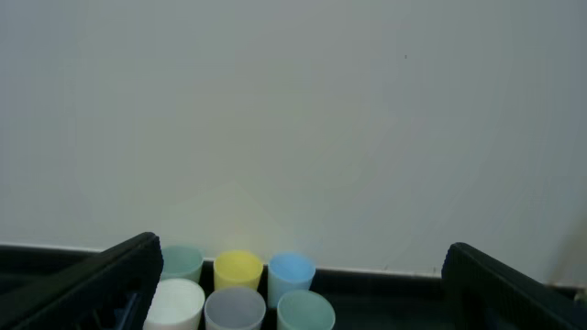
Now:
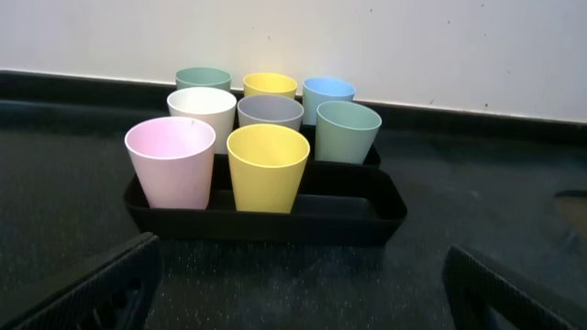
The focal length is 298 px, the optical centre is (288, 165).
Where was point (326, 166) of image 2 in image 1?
out of view
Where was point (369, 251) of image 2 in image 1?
out of view
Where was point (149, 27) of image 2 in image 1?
[133, 212]
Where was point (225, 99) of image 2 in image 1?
[194, 299]
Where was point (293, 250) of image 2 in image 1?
out of view
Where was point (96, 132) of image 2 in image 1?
hidden
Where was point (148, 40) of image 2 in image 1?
[129, 222]
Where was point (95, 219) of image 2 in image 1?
out of view
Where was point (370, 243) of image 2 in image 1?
out of view
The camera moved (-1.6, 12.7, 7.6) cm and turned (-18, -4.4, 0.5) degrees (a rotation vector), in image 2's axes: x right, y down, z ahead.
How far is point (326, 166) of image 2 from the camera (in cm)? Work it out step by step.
Same point in image 1: out of view, so can't triangulate
Depth by eye ≈ 33.6 cm
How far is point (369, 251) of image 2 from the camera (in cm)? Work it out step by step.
Same point in image 1: out of view, so can't triangulate
Depth by eye ≈ 30.1 cm
